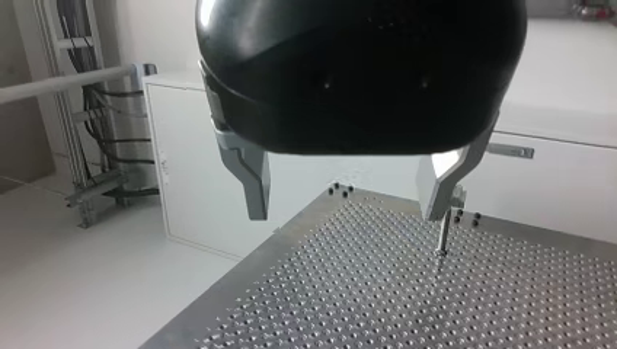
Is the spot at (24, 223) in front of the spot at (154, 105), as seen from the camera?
No
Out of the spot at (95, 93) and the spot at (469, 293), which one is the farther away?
The spot at (95, 93)
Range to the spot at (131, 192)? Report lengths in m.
2.19 m
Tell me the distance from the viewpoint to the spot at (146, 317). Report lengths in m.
1.52 m
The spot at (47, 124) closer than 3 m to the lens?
Yes
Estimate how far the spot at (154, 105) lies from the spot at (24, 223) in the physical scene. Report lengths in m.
1.00 m
